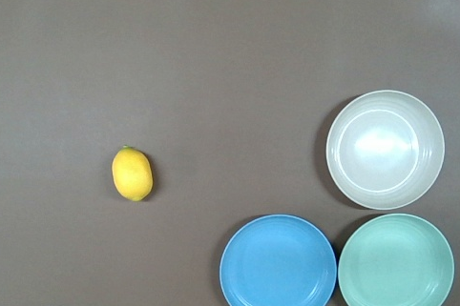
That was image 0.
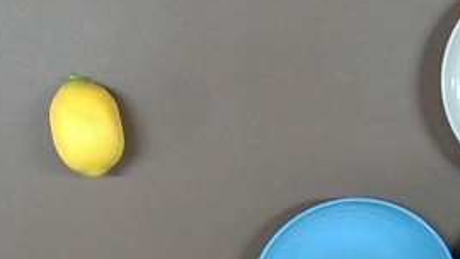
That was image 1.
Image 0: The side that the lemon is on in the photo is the left.
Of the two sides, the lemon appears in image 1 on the left.
